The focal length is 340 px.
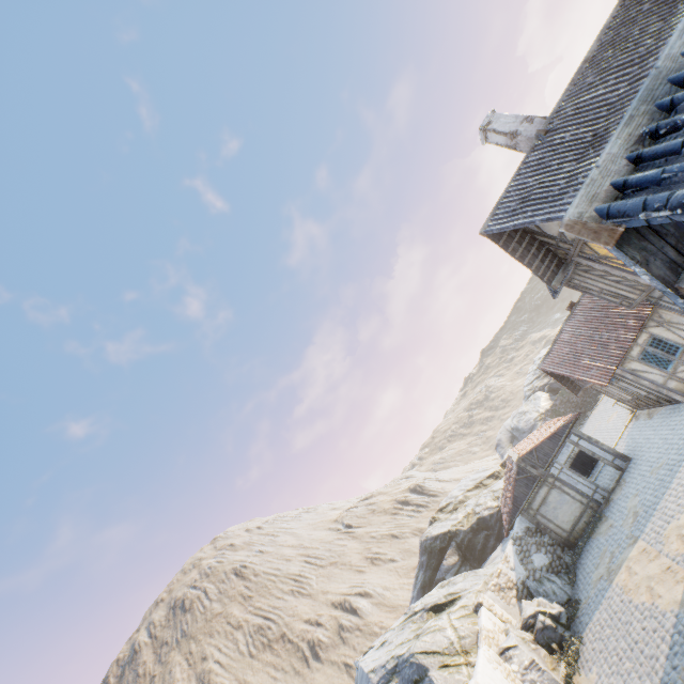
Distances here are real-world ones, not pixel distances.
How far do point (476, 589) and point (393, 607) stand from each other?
29774 mm

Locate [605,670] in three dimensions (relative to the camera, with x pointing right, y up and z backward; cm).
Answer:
(850, -1060, -1103)

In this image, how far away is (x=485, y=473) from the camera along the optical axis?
120 feet

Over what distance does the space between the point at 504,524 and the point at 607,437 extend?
34.5ft

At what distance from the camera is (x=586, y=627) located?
13.4m

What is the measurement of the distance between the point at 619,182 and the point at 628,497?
797 inches

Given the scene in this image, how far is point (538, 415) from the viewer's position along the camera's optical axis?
3841 centimetres

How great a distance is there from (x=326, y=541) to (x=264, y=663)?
71.7 ft

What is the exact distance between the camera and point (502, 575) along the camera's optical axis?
17.1 m

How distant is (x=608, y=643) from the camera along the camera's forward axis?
11617 mm

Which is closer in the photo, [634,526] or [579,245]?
[579,245]

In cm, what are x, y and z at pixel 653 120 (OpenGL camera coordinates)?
(189, 135, -207)

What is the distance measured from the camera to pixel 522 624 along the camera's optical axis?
14836mm

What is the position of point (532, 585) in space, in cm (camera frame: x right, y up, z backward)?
(932, -1187, -1670)

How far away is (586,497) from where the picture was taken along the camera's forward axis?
60.9ft

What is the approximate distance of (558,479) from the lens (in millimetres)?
19234

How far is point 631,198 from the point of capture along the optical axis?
198cm

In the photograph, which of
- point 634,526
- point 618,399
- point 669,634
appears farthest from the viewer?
point 618,399

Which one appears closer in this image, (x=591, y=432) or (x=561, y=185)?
(x=561, y=185)

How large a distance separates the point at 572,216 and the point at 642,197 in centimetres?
34

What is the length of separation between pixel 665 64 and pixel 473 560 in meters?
34.9

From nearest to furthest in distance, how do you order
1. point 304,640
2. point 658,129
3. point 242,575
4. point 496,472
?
point 658,129 < point 496,472 < point 304,640 < point 242,575

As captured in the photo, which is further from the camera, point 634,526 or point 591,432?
point 591,432
